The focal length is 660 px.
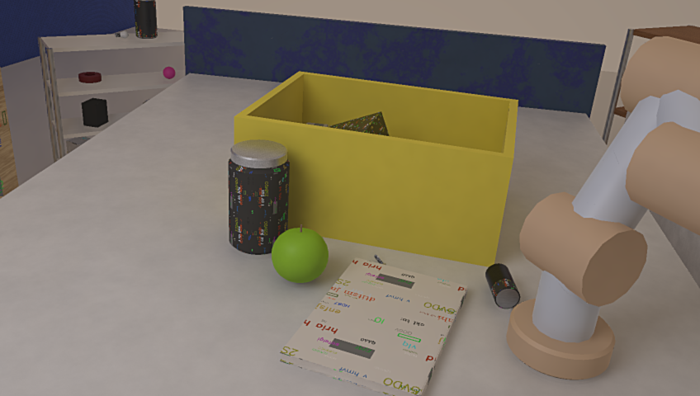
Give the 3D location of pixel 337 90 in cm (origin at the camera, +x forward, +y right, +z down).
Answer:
(120.6, -2.3, -19.7)

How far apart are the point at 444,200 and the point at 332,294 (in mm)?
215

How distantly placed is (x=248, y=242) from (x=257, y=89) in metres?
0.86

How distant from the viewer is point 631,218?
2.267 feet

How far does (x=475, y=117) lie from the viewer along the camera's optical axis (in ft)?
3.81

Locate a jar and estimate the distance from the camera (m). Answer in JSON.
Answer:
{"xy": [257, 195], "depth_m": 0.894}

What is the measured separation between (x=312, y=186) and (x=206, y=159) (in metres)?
0.36

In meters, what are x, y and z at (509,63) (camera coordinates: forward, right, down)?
(1.683, 0.407, -0.344)

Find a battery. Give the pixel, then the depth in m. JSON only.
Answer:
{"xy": [502, 286], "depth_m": 0.847}

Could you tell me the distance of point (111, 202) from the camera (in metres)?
1.06

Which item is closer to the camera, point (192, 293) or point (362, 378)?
point (362, 378)

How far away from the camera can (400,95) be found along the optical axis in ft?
3.87

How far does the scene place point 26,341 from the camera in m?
0.73

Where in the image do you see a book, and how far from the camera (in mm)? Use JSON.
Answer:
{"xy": [379, 328], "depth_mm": 777}

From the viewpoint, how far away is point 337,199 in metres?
0.97

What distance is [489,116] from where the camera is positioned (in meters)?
1.16

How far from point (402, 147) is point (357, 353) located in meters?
0.31

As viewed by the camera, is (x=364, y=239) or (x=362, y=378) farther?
(x=364, y=239)

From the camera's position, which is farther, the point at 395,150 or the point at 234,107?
the point at 234,107

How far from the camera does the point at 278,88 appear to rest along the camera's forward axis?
1109 mm
